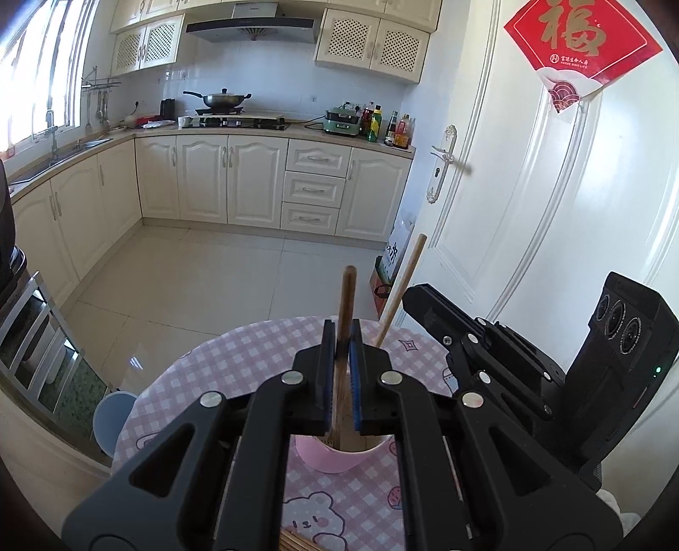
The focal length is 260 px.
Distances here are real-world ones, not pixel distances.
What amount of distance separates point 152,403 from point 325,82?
2.17 meters

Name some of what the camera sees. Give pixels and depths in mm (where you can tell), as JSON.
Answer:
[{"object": "pink checked tablecloth", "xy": [238, 373], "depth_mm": 294}, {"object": "pink cup", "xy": [329, 459], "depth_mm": 170}, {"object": "dark wooden chopstick", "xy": [347, 305]}]

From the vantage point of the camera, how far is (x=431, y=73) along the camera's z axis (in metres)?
1.33

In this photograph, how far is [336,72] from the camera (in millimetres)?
1660

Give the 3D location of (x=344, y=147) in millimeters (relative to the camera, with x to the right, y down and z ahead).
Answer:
(20, -715, 1539)

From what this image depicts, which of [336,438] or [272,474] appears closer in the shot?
[272,474]

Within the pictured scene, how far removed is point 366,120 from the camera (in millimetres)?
1721

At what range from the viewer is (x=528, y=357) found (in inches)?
4.82

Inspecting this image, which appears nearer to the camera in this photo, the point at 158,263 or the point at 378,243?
the point at 158,263

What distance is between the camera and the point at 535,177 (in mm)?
392

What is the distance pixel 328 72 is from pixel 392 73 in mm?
522

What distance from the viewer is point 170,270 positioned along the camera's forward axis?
1.36m

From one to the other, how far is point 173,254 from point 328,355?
1790mm

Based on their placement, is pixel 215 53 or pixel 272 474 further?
pixel 215 53

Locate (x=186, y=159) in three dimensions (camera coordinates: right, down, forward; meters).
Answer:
(-1.058, -0.696, 1.469)

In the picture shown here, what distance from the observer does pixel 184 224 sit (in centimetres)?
175.2

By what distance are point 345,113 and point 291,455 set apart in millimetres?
1767

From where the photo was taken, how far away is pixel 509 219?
473 millimetres
